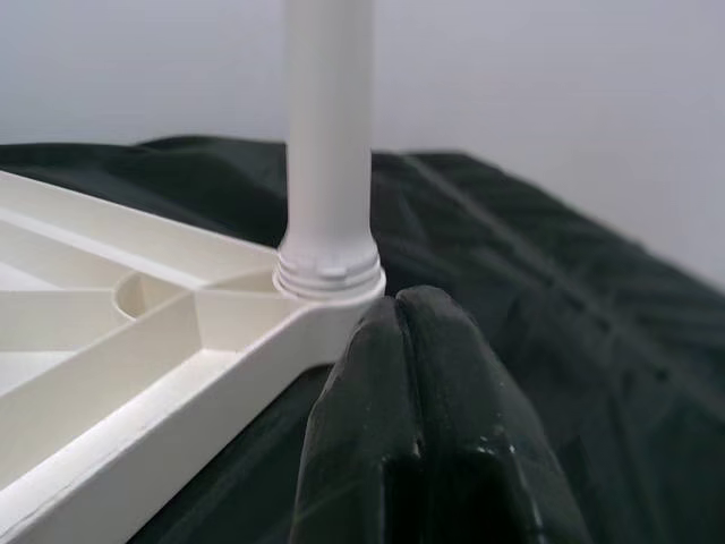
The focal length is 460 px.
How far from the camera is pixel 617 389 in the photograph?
0.201 metres

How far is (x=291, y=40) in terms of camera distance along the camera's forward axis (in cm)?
17.3

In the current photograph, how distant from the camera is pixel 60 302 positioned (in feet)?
0.675

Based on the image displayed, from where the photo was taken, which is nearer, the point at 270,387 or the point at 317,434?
the point at 317,434

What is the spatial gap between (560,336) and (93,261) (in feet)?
0.824

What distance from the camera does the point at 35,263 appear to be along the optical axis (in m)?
0.268

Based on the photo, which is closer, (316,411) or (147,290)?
(316,411)

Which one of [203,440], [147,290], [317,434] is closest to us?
[317,434]

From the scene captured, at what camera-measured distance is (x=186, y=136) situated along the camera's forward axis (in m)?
0.511

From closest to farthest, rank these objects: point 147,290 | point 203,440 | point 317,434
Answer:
point 317,434 → point 203,440 → point 147,290

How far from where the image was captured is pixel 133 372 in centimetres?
18.7

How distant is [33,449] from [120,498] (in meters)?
0.049

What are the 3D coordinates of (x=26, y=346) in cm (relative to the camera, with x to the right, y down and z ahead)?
(-15.4, 3.7, 20.9)

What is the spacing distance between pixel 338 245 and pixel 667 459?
149mm

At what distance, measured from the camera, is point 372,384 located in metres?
0.064

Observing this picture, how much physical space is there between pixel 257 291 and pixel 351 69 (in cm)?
10.9

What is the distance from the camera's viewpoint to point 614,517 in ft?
0.463

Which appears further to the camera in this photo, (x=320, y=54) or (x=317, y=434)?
(x=320, y=54)

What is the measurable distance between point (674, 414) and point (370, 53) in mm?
193

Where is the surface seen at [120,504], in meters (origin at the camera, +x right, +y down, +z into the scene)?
(-0.071, 0.070, 0.133)

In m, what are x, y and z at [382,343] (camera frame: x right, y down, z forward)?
(0.003, 0.012, 0.070)

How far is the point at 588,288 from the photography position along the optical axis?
300mm

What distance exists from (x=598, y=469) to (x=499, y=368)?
125mm
